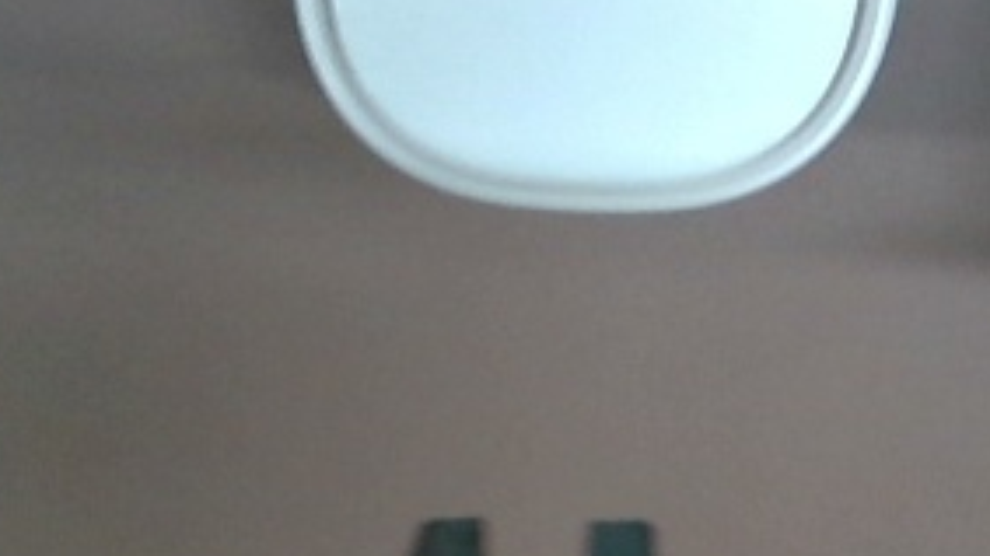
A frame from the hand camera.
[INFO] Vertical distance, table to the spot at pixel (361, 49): 0.137 metres
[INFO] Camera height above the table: 0.423 metres
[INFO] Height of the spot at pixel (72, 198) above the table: 0.000 metres
